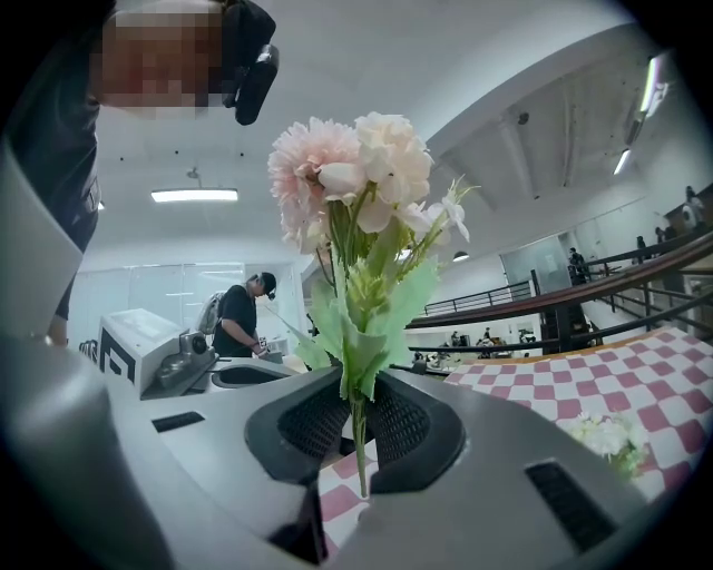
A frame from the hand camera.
> The surface at (363, 161) or the surface at (487, 241), farther from camera? Answer in JSON.
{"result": "surface at (487, 241)"}
> Give the pixel coordinates of any blooms. Answer in JSON.
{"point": [351, 168]}
